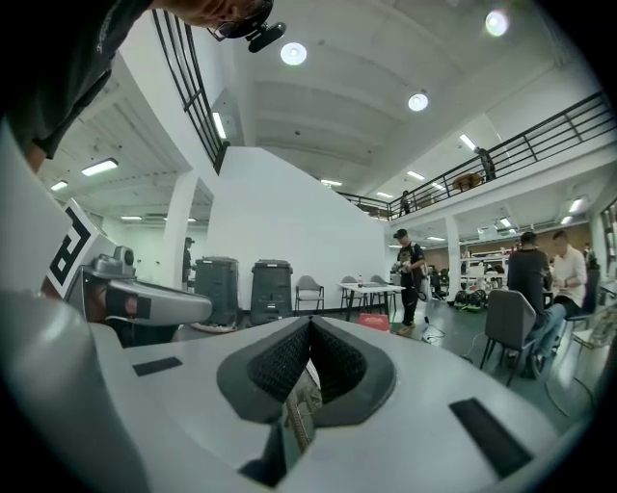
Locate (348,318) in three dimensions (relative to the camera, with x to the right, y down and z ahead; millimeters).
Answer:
(566, 1063, 1971)

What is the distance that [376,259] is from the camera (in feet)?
10.904

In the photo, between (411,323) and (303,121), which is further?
(303,121)

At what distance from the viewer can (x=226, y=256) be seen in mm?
2465

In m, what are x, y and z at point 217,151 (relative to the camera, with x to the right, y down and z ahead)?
(-2.103, -2.151, 2.642)

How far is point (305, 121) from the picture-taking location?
167.46 inches

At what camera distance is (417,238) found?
17.384 feet

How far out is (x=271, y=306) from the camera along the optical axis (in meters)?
1.868

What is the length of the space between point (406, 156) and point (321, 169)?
3.907 metres

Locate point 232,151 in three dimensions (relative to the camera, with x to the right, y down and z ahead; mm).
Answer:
(-1748, -2145, 2739)

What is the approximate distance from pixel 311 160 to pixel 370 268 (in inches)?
216.16

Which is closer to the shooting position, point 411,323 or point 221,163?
point 411,323

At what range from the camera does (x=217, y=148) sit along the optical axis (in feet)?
8.552

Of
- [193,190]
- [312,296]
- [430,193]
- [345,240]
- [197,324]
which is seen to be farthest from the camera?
[430,193]

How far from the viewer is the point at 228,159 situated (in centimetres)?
270.1

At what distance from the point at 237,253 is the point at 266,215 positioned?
91.7cm

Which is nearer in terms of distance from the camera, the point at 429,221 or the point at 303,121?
the point at 429,221

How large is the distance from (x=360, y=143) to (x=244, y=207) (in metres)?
5.323

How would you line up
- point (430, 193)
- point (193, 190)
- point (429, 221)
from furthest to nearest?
point (430, 193), point (429, 221), point (193, 190)

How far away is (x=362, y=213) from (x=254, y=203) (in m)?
2.447

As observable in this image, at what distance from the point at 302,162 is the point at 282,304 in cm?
644.0

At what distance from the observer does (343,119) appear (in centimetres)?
408.7

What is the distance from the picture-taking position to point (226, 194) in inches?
102.64
